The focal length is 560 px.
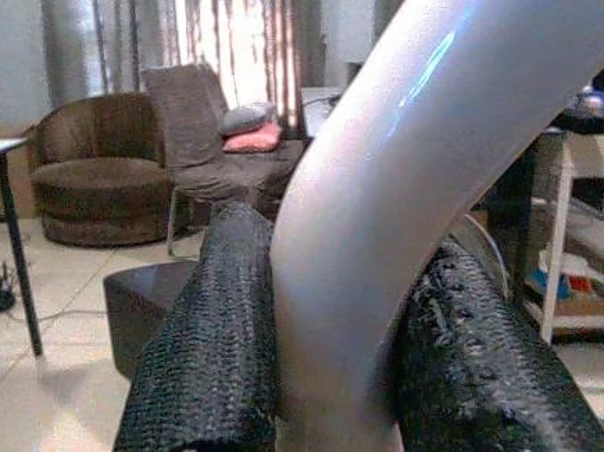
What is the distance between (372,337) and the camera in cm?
7.5

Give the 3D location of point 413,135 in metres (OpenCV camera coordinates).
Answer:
(0.013, -0.011, 0.068)

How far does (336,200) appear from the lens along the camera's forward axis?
72mm

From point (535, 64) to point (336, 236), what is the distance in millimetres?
31

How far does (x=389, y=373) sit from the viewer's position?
79 millimetres

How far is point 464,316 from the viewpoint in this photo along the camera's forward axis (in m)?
0.069

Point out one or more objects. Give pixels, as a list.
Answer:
- armchair (102,182)

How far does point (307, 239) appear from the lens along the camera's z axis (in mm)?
74

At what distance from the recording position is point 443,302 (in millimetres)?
72

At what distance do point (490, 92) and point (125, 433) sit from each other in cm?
5.6

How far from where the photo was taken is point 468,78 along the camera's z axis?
66mm

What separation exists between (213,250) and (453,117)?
3.9 centimetres

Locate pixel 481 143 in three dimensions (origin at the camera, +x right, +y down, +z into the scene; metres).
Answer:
(0.022, -0.010, 0.069)

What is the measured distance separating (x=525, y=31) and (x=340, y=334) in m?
0.043

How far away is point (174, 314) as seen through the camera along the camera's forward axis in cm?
7.0
